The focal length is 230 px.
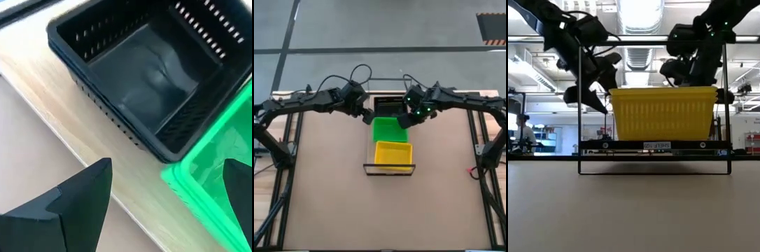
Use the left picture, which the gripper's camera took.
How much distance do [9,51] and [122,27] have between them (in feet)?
0.31

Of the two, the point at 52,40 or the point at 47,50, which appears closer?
the point at 52,40

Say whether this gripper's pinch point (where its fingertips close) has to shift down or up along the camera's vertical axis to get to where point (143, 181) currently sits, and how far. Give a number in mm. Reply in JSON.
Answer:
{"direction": "down", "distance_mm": 28}

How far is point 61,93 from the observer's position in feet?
0.64

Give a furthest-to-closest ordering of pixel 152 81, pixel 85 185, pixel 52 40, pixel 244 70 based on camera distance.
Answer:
pixel 152 81 → pixel 244 70 → pixel 52 40 → pixel 85 185

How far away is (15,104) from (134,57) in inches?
4.87

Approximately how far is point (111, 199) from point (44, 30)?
168 millimetres

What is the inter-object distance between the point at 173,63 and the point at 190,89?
32 mm

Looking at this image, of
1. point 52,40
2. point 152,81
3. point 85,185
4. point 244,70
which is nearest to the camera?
point 85,185

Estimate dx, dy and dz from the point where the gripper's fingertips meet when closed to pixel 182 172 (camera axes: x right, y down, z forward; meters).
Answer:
(0.014, 0.008, 0.029)

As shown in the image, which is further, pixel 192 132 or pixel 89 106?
pixel 89 106

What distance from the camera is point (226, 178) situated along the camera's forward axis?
0.10 metres

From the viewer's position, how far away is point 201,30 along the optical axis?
0.23 m

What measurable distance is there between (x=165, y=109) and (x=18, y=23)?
0.15 meters

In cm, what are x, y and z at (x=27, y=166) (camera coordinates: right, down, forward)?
(-9.0, 3.8, 21.7)

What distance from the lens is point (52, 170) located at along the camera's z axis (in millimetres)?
221

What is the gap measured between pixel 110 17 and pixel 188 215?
18.0 centimetres

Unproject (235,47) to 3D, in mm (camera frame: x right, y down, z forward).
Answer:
(109, -78, 215)

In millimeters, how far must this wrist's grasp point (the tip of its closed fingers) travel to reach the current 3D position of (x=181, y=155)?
36

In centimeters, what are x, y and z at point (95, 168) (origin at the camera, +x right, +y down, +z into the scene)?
(-1.2, 1.7, 9.4)

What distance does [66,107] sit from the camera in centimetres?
19.3

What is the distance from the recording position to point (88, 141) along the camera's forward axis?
0.19 meters

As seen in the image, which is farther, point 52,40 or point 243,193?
point 52,40

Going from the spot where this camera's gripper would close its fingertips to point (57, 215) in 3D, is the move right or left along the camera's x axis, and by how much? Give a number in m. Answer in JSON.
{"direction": "left", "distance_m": 0.038}

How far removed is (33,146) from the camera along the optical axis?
0.22 meters

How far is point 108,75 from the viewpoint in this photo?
0.21 metres

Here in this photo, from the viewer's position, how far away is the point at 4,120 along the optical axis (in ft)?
0.73
